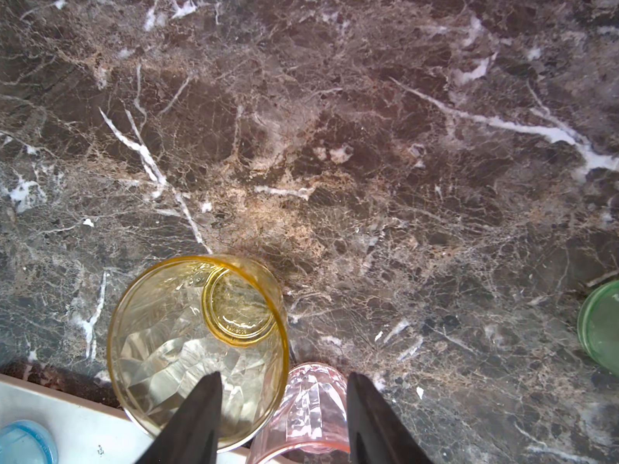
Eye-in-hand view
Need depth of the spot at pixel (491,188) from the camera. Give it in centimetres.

From the viewpoint of this photo, the spot at pixel (491,188) is 20.2 cm away.

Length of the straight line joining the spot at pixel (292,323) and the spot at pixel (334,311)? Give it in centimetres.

The actual distance between the spot at pixel (292,323) and the spot at pixel (334,311) is close to 3.3 cm.

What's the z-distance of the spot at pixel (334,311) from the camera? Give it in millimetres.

From where the picture was taken, the spot at pixel (334,311) is about 201 mm away.

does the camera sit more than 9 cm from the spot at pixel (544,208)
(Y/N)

Y.

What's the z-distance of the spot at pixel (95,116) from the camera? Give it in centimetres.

The spot at pixel (95,116) has a depth from the camera of 19.4 cm.

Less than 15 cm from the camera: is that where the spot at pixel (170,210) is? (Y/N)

N.

